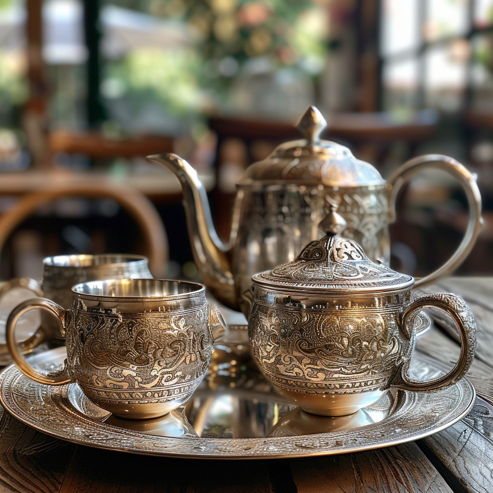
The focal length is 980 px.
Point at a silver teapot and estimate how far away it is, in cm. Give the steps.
Position in the image: (301, 209)
Edges: (189, 227), (475, 185)
Size in the image = √((475 - 189)² + (227 - 185)²) = 289 px
Actual size ≈ 21.6 cm
Distance = focal length · actual size / size in the image = 980 · 21.6 / 289 = 73.2 cm
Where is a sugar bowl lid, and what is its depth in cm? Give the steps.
Position in the image: (333, 268)
Edges: (256, 274), (413, 278)
Size in the image = √((413 - 256)² + (278 - 274)²) = 157 px
Actual size ≈ 9.0 cm
Distance = focal length · actual size / size in the image = 980 · 9.0 / 157 = 56.2 cm
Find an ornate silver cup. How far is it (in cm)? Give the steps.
Position in the image: (130, 343)
Edges: (7, 344), (212, 343)
Size in the image = √((212 - 7)² + (344 - 343)²) = 205 px
Actual size ≈ 11.3 cm
Distance = focal length · actual size / size in the image = 980 · 11.3 / 205 = 54.0 cm
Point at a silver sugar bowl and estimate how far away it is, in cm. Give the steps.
Position in the image: (345, 327)
Edges: (252, 309), (473, 349)
Size in the image = √((473 - 252)² + (349 - 309)²) = 225 px
Actual size ≈ 12.6 cm
Distance = focal length · actual size / size in the image = 980 · 12.6 / 225 = 54.9 cm
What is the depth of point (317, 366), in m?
0.546
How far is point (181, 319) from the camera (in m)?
0.546
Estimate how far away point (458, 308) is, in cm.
53.8
